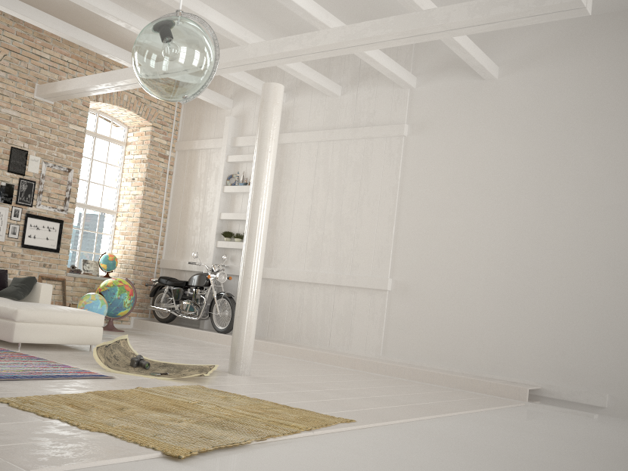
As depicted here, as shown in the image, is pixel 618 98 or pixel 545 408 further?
pixel 618 98

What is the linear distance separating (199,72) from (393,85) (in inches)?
268

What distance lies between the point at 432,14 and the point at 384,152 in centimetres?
381

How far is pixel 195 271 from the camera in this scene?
11883 mm

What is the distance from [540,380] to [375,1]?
515 centimetres

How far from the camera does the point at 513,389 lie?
820 cm

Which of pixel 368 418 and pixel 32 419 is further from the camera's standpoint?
pixel 368 418

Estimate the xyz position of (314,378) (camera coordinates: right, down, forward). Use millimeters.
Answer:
(-1, 1607, 7634)

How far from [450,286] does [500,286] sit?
646mm

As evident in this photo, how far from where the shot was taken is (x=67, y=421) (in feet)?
11.7

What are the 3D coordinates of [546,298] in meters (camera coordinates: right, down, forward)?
(2.80, 0.77, 8.74)

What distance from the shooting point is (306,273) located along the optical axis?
34.6ft

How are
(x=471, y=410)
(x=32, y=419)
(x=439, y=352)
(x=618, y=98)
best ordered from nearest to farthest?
(x=32, y=419)
(x=471, y=410)
(x=618, y=98)
(x=439, y=352)

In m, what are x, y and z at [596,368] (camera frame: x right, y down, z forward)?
(3.22, 1.54, 8.34)

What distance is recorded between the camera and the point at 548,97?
9106mm

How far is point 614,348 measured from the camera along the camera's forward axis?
27.1 feet

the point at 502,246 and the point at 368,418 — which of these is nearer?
the point at 368,418

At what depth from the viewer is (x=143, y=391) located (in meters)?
4.99

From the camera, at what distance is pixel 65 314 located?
6.85 meters

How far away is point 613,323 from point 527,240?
1.36 metres

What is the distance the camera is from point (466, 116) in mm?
9645

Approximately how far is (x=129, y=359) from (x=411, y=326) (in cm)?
433

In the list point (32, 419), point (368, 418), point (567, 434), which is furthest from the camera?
point (567, 434)
